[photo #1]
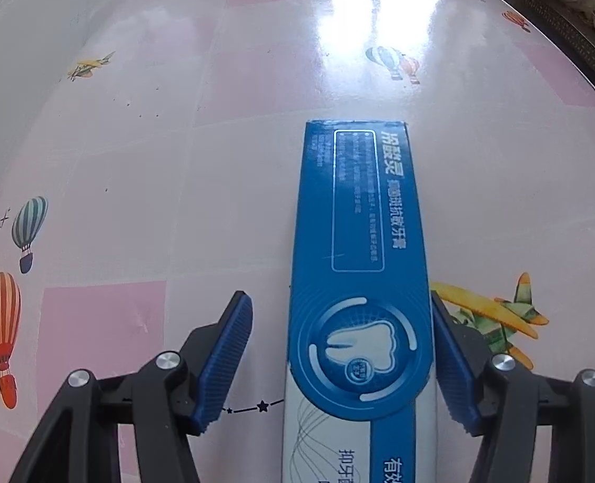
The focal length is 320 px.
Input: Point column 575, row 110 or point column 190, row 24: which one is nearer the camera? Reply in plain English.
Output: Pretty sure it's point column 575, row 110.
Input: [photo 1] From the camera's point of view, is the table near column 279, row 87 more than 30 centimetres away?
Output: No.
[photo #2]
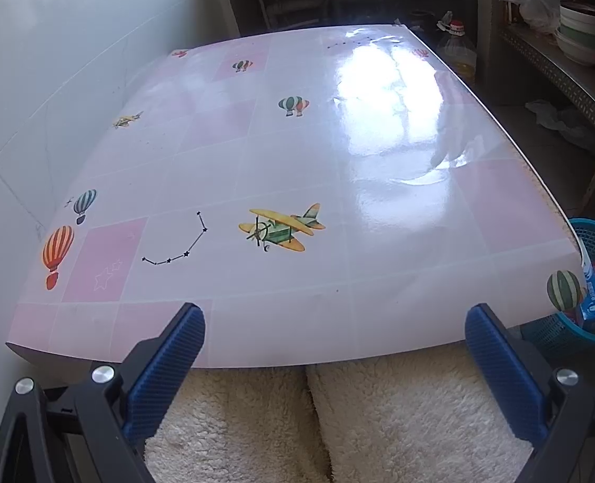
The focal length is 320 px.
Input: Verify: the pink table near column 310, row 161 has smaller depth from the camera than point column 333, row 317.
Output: No.
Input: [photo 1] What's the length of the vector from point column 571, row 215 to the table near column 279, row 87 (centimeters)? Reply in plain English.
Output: Close to 20.8 centimetres.
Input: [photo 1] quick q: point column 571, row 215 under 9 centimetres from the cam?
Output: No.
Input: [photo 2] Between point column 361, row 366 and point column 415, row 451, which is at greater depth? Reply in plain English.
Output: Point column 361, row 366.
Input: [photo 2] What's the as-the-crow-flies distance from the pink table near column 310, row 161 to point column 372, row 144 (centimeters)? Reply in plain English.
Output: Around 6.3 centimetres.
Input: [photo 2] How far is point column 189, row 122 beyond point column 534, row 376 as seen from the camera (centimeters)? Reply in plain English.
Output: Roughly 35.5 centimetres.
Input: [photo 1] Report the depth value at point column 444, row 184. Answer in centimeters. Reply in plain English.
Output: Close to 15.8 centimetres.
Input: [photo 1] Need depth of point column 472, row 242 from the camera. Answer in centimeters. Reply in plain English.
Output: It's about 14.2 centimetres away.
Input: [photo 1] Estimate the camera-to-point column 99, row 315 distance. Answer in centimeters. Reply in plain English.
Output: Somewhere near 14.6 centimetres.
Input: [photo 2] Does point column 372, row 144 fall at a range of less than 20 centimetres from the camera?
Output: No.
